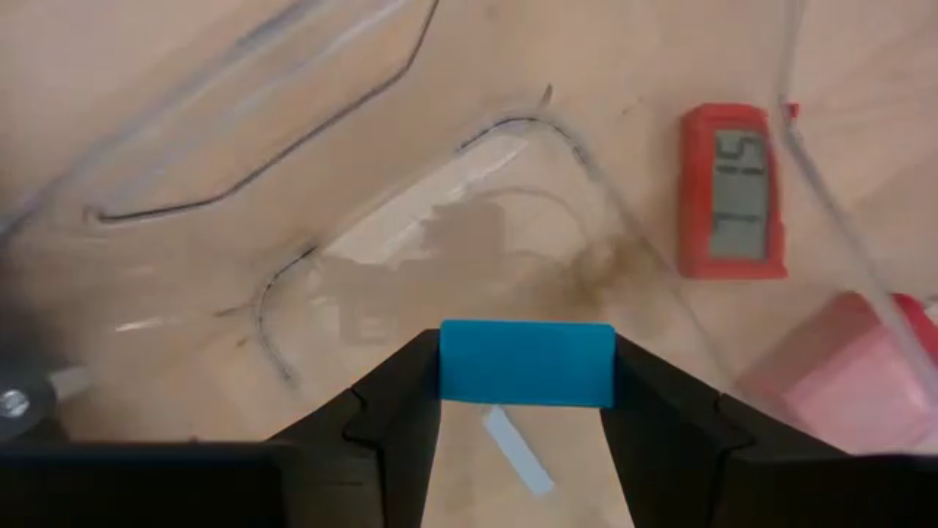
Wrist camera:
A gripper closing on the red digital timer at (730, 244) needs an opening of about 0.035 m.
The longest measurement of the red digital timer at (730, 244) is around 0.063 m.
Comparing the red digital timer at (730, 244) with the small blue block at (529, 364), the object at greater depth is the red digital timer.
The segment joining the red digital timer at (730, 244) and the small blue block at (529, 364) has a length of 0.118 m.
